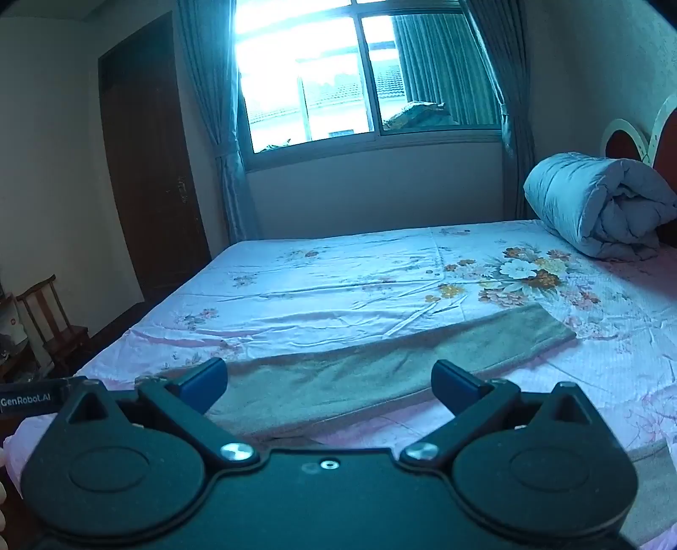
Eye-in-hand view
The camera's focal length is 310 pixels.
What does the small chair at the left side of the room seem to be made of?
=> The chair seems to be made of wood.
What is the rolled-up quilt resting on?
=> The bed
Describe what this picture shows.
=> A bedroom seen from behind a dark two-jawed gripper, with a bed covered in a floral sheet, a grey-green strip of cloth and a rolled quilt on it, a curtained window, a dark door and a small chair.
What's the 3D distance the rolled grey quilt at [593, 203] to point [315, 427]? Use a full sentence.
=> The straight-line distance between the rolled grey quilt at [593, 203] and point [315, 427] is 3.1ft.
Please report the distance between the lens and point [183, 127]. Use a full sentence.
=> The estimated depth of point [183, 127] from the camera is 5.8ft.
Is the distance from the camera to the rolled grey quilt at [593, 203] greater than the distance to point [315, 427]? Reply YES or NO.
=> YES
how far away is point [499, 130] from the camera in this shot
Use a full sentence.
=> Point [499, 130] has a depth from the camera of 5.0ft.
